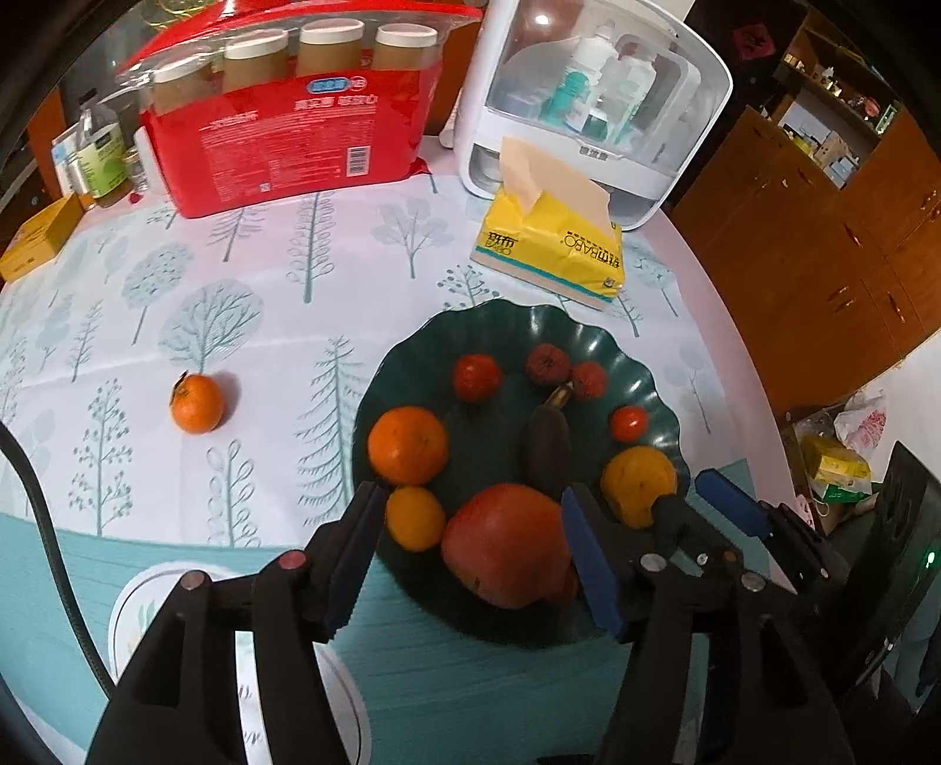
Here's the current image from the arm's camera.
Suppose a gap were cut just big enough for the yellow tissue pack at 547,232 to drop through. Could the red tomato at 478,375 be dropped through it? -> yes
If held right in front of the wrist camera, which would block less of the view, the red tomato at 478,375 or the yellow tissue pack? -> the red tomato
